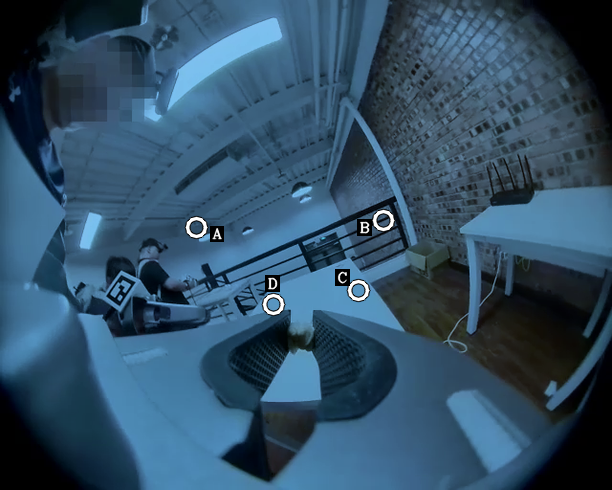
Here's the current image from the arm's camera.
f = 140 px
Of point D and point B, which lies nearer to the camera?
point D

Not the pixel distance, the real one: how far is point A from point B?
about 18.2 feet

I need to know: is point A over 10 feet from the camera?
yes

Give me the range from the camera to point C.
about 1.7 feet

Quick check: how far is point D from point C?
about 1.4 feet

